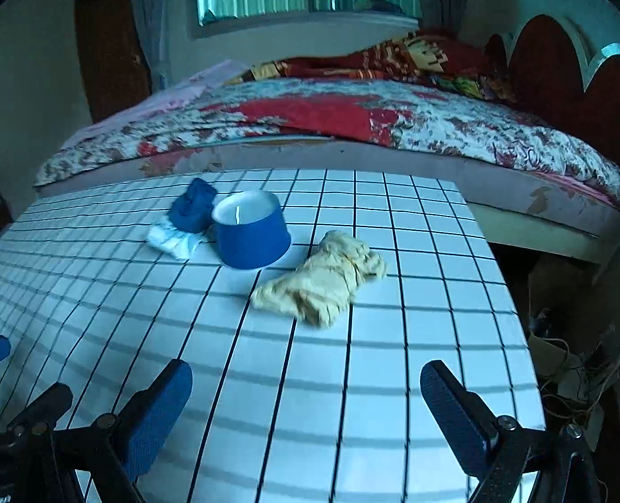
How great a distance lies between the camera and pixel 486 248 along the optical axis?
279 mm

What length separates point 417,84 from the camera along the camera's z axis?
988 mm

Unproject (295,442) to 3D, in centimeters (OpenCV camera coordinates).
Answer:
(-0.9, 12.1, 14.6)

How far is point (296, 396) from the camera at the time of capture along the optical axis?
0.564 ft

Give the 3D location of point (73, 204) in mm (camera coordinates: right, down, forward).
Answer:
(-540, -128, 460)

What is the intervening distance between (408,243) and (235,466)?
26.3cm

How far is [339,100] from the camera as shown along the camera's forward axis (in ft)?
1.72

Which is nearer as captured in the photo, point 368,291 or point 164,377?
point 164,377

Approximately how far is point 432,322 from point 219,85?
4.167 feet

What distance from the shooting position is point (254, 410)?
16.4 cm

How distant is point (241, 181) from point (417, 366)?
36.4 centimetres

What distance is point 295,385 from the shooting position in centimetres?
17.8

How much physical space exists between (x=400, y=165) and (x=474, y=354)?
0.37 m

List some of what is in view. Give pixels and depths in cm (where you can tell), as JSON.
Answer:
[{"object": "table", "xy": [347, 423], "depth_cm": 15.4}, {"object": "box", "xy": [573, 360]}]

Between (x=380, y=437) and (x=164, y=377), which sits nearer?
(x=164, y=377)

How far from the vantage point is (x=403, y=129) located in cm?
44.6

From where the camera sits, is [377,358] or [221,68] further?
[221,68]

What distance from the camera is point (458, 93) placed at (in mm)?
920
